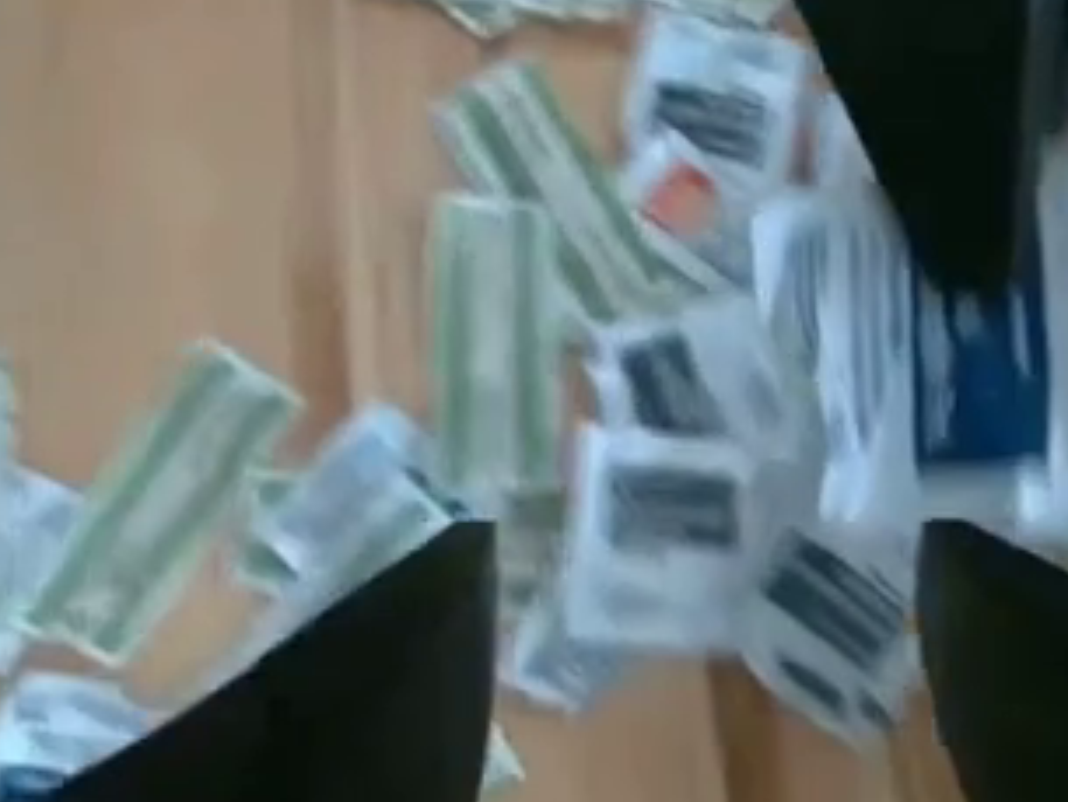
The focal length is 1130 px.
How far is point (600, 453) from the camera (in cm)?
30.0
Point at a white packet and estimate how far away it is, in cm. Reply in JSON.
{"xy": [716, 82], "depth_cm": 34.5}
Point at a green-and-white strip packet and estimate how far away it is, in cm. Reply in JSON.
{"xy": [169, 485], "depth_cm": 30.2}
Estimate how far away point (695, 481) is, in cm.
30.3
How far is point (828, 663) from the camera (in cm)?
28.8
